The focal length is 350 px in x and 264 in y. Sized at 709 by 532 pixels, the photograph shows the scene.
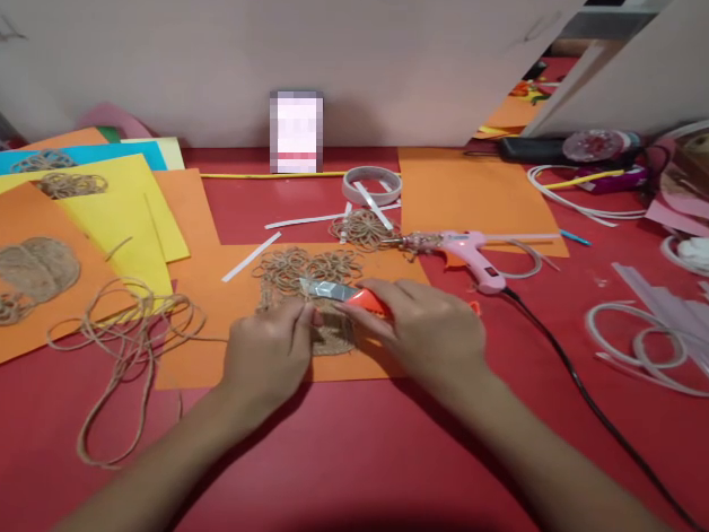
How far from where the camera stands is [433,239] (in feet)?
1.53

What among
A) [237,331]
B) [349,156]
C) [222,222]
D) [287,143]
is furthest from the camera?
[349,156]

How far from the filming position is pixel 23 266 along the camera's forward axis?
1.111 feet

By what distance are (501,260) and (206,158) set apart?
499 mm

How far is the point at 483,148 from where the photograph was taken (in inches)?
26.33

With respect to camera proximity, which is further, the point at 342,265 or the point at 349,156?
the point at 349,156

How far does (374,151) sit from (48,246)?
53.7 centimetres

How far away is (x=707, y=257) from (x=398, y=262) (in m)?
0.39

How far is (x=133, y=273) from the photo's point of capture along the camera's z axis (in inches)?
14.94

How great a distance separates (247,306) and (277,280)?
0.05 metres

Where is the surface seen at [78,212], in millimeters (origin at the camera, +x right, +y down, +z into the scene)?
(-328, -81, 363)

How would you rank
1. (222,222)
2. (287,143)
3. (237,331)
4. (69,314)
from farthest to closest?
(287,143) → (222,222) → (69,314) → (237,331)

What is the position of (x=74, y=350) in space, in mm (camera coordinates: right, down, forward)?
(-277, 112, 329)

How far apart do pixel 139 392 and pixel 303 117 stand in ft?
1.62

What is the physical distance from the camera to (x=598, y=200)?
0.61m

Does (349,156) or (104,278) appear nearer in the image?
(104,278)

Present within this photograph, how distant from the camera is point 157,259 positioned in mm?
395

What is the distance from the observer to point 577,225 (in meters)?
0.56

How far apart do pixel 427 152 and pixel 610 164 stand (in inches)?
10.57

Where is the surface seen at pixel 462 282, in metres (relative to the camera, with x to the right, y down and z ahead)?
(0.122, 0.022, 0.459)

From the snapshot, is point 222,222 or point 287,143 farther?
point 287,143

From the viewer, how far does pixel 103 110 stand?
1.419 feet

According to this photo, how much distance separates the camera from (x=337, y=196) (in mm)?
544
